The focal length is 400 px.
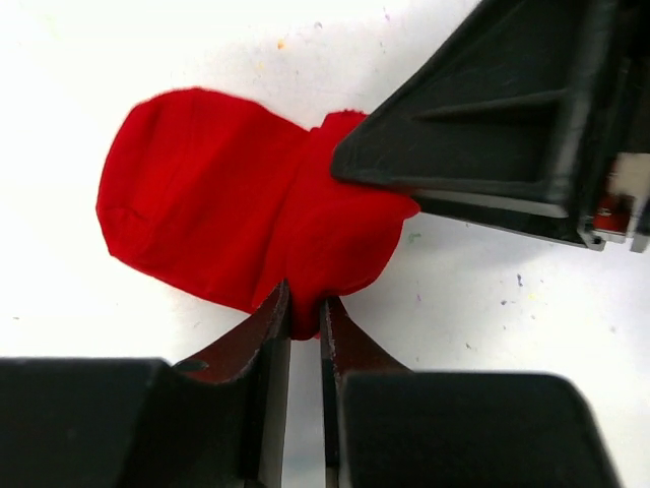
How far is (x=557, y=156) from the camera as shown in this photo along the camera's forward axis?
8.4 centimetres

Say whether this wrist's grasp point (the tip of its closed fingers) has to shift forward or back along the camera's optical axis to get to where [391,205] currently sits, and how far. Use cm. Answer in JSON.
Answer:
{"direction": "back", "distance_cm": 2.0}

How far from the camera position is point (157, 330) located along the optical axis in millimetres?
162

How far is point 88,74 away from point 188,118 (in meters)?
0.044

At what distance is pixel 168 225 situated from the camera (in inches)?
5.97

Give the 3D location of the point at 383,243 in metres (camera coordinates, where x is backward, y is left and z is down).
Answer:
(-0.134, -0.020, -0.001)

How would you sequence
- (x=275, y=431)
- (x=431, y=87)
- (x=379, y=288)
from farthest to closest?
(x=379, y=288) > (x=431, y=87) > (x=275, y=431)

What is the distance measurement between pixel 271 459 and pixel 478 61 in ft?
0.379

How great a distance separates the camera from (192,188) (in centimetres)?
15.3

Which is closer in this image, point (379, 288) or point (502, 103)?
point (502, 103)

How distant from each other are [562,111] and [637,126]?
0.039 meters

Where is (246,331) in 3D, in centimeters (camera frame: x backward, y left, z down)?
(-9.7, 1.9, 2.1)

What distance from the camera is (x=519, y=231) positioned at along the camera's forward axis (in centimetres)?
15.5

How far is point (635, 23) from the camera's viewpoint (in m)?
0.096

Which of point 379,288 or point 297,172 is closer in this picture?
point 297,172

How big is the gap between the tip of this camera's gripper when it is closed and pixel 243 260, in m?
0.029

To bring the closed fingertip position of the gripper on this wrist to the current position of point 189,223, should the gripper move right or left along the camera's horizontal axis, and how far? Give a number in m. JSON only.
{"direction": "left", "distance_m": 0.046}

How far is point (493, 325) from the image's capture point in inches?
8.26

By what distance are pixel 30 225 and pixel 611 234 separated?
19.7 cm

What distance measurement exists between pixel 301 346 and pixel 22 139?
138 millimetres

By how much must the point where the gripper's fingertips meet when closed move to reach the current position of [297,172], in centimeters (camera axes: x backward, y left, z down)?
(-1.1, 0.5, -4.7)

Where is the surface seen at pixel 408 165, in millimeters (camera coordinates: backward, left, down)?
(-121, -26, -25)

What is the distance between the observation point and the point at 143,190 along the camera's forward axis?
0.153 metres

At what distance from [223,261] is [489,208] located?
0.358 feet

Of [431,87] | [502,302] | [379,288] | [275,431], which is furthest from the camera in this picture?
[502,302]

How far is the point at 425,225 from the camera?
20.0 cm

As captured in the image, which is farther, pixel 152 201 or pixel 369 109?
pixel 369 109
